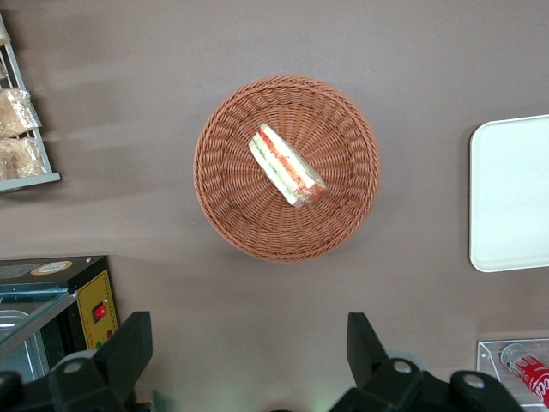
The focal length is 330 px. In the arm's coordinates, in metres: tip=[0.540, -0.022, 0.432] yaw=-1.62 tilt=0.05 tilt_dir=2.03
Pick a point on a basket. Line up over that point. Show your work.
Basket: pixel (311, 115)
Where the gripper would land: (279, 195)
Offset right in the image ≈ 0.056 m
Offset up in the image ≈ 0.131 m
Image right, in the arm's axes = (cos(yaw), sin(yaw)) = (cos(-1.62), sin(-1.62)) = (-0.049, -0.999)
Image up, in the arm's axes = (-sin(yaw), cos(yaw)) = (0.999, -0.049)
Move = offset right × image right + offset up × image up = 0.056 × (-0.049, -0.999) + 0.131 × (0.999, -0.049) = (0.128, -0.062) m
Target = tip + move = (0.540, -0.022) + (0.128, -0.062) = (0.668, -0.084) m
Distance to move = √(0.128² + (-0.062)²) = 0.142 m
Lined up before moving (within 0.02 m)? 0.142 ≥ 0.02, so no
